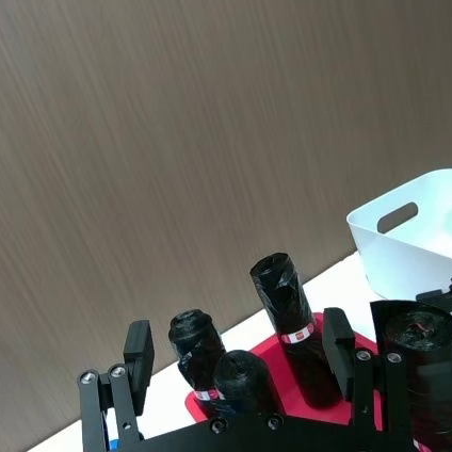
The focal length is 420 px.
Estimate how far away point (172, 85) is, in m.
0.53
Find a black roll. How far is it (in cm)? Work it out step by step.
Location: (274, 273)
Edge pixels: (267, 257), (325, 406)
Apparent size = √((325 − 267)² + (406 − 257)²) = 160 px
Physical size ≈ 16.2 cm
Depth = focal length × physical size ÷ apparent size = 420 × 16.2 ÷ 160 = 42.5 cm
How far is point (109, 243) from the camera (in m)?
0.53
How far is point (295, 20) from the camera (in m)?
0.60
